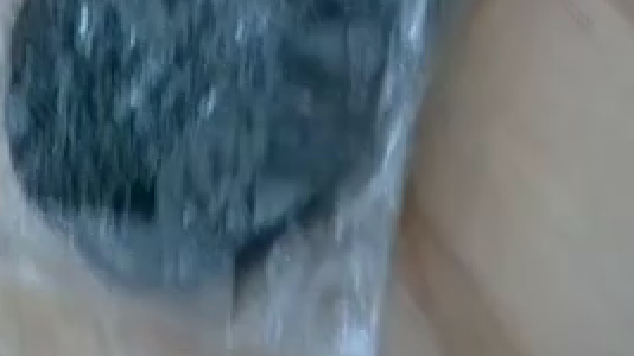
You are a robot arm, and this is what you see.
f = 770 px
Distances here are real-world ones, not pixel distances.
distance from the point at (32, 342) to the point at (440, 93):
9.7 cm
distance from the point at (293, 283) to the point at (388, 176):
2.4 cm
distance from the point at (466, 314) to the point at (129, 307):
6.7 cm
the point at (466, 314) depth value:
11.5 cm
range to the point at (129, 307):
14.6 cm
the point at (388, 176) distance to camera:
12.4 cm
